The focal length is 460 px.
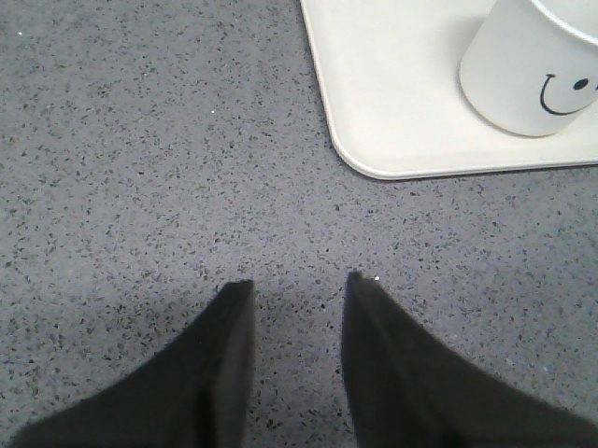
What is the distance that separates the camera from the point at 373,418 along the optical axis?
0.087m

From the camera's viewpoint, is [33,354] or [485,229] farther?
[485,229]

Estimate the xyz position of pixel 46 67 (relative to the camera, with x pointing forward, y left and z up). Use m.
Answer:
(0.282, 0.155, 0.083)

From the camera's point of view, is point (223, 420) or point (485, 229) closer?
point (223, 420)

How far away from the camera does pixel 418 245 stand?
26.7 centimetres

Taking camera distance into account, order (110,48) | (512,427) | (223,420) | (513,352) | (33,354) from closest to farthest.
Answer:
(512,427), (223,420), (33,354), (513,352), (110,48)

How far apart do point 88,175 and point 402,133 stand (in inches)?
7.57

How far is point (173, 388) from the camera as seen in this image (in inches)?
2.72

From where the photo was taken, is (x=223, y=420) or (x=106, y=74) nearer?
(x=223, y=420)

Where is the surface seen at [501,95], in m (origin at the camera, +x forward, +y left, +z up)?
(0.292, -0.127, 0.068)

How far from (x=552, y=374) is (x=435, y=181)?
12.3 centimetres

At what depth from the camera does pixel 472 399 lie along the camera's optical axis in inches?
2.59

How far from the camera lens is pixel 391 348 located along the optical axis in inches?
3.22

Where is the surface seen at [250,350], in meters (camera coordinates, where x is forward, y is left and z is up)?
(0.109, 0.012, -0.035)

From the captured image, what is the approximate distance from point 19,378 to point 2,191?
0.097 metres

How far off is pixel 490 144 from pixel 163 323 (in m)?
0.232

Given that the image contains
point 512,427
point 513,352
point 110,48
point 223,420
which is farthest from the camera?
point 110,48

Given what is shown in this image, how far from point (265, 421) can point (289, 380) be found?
0.021 metres

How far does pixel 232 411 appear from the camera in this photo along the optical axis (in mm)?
86

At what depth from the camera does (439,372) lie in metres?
0.074

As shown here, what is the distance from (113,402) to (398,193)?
0.769 ft

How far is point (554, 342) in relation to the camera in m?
0.253

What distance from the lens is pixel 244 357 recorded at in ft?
0.327
